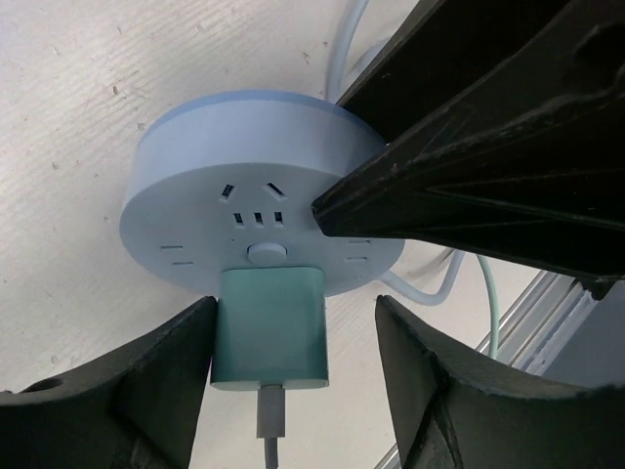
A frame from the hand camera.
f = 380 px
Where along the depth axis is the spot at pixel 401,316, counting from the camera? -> 11.6 cm
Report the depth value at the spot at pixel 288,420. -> 25.3 cm
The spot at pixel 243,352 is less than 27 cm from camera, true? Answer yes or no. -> yes
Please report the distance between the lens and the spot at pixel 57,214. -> 17.5 cm
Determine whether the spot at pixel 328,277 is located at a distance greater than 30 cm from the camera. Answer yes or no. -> no
